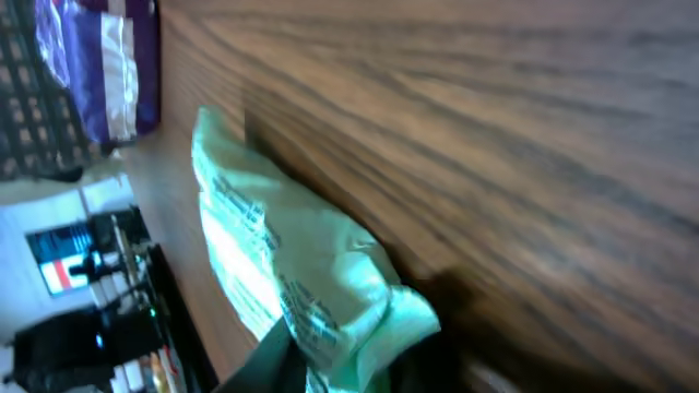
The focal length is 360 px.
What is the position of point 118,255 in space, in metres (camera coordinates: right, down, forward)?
(-1.473, 0.396, 2.272)

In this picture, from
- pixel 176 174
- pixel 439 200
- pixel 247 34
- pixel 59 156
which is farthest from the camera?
pixel 59 156

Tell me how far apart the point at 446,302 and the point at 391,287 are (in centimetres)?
1.3

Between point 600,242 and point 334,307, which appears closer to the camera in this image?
point 600,242

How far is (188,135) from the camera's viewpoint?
0.241 metres

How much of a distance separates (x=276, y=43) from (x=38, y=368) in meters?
0.468

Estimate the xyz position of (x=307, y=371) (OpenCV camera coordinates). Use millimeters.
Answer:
(-8, 39, 77)

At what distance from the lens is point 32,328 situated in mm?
402

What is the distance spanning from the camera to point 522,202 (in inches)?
2.38

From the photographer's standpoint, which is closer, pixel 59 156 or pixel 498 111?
pixel 498 111

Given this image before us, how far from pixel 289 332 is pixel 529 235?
0.051 meters

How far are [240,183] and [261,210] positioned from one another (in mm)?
16

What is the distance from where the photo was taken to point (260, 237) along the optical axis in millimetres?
97

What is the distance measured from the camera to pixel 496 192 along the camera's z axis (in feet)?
0.210

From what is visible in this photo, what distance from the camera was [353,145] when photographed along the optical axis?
0.311 ft

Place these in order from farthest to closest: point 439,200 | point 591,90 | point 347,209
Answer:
1. point 347,209
2. point 439,200
3. point 591,90

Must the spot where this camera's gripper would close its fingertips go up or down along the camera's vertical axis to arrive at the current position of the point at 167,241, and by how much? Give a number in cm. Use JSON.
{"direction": "down", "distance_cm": 2.6}

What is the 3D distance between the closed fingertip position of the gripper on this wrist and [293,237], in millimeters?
27

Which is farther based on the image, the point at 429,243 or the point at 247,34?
the point at 247,34

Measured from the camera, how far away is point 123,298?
1.550ft

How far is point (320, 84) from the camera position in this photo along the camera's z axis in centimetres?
10.1

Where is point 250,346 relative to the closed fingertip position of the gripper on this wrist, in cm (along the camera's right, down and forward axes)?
(-6.2, 6.5, 13.6)

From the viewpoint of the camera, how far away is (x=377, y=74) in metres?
0.082

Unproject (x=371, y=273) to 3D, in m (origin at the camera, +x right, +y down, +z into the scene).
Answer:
(0.006, 0.018, 0.083)

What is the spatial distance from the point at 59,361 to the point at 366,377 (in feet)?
1.538

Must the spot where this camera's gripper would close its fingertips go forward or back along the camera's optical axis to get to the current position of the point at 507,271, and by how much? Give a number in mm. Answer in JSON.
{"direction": "back", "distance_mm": 29}
